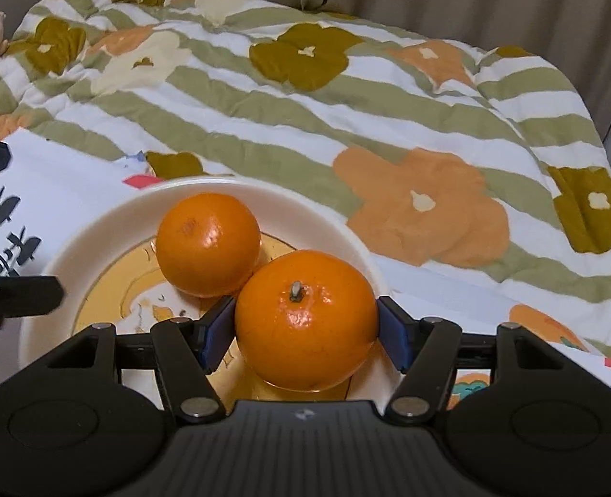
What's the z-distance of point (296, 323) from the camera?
Roughly 11.8 centimetres from the viewpoint.

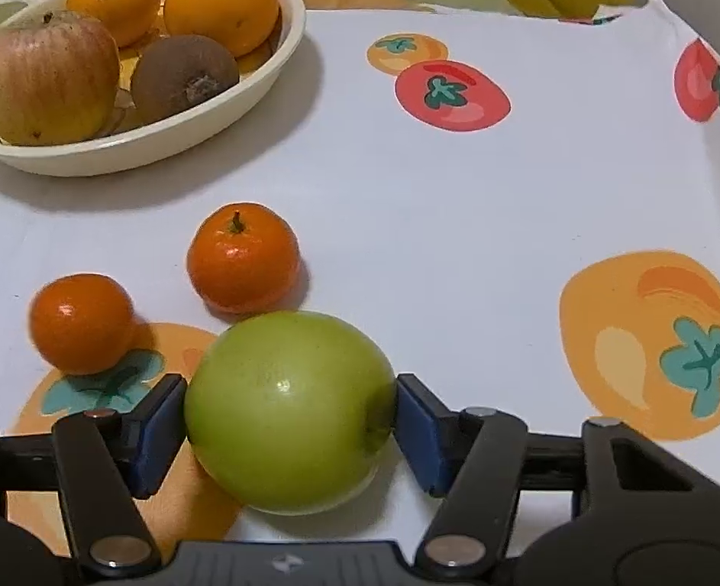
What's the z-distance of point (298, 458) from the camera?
Roughly 11.5 centimetres from the viewpoint.

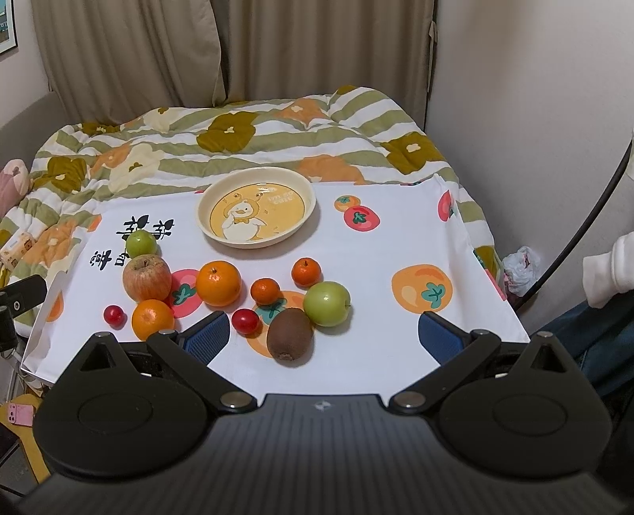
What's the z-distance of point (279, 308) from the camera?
Roughly 37.2 centimetres from the viewpoint.

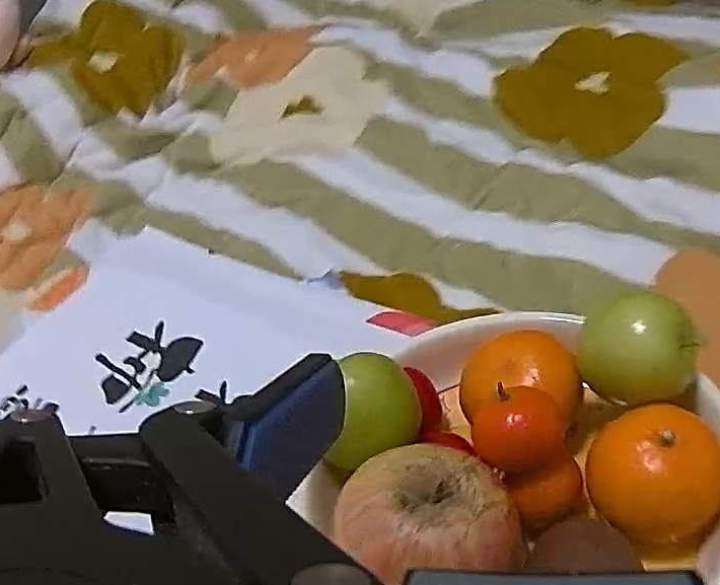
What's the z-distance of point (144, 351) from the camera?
Roughly 46.7 centimetres from the viewpoint.

